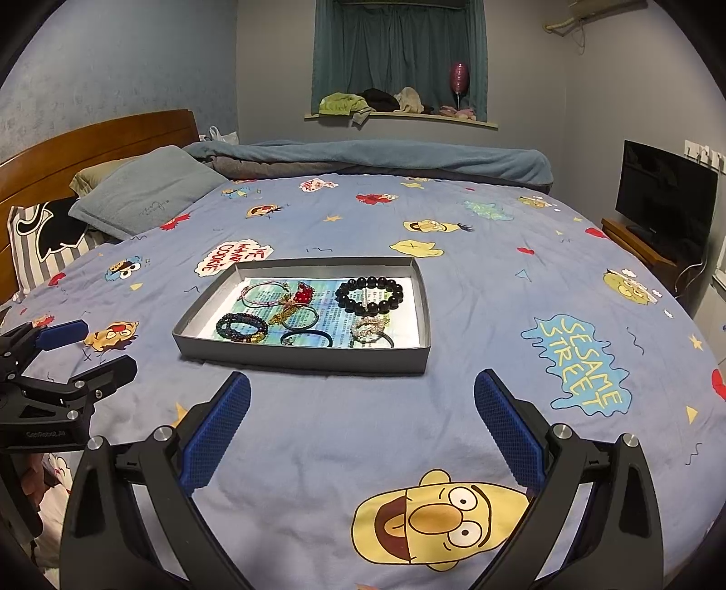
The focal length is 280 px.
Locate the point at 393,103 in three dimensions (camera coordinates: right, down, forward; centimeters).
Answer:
(29.0, -166.5, 196.8)

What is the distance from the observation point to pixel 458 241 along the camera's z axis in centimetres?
53.3

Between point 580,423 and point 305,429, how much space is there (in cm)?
26.2

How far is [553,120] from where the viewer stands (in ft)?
5.30

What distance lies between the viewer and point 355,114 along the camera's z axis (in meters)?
1.92

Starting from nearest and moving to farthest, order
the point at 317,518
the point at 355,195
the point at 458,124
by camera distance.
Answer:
the point at 317,518 → the point at 355,195 → the point at 458,124

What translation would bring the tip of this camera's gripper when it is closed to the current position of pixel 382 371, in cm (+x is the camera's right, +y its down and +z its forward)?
(2.1, 3.5, 13.6)

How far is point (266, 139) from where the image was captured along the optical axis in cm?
213.9

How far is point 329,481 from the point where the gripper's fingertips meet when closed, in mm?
117

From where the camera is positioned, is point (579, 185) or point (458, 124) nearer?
point (579, 185)

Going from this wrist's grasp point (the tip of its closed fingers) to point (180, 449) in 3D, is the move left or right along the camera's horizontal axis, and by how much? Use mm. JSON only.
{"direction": "left", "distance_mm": 52}

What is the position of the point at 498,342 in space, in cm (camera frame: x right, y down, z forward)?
(15.9, 5.2, 28.8)

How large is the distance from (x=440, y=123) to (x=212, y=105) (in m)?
1.86

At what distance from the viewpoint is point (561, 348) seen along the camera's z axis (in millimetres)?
268

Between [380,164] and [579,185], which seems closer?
[380,164]

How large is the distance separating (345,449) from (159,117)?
190.7 cm

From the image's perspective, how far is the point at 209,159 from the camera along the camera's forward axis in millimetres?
1184

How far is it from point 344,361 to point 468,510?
0.17 meters

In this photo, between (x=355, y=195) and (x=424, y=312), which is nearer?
(x=424, y=312)

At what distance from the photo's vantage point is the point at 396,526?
0.15m

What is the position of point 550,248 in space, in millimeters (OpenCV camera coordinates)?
(416, -105, 500)

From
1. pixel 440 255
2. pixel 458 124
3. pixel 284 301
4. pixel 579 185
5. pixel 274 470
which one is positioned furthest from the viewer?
pixel 458 124

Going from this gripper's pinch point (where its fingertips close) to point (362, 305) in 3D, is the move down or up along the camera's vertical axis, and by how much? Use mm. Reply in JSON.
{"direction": "up", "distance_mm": 26}

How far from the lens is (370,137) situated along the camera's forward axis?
2.06 metres

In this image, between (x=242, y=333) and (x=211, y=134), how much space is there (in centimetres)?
210.8

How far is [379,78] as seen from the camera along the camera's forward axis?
215.8cm

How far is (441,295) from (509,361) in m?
0.14
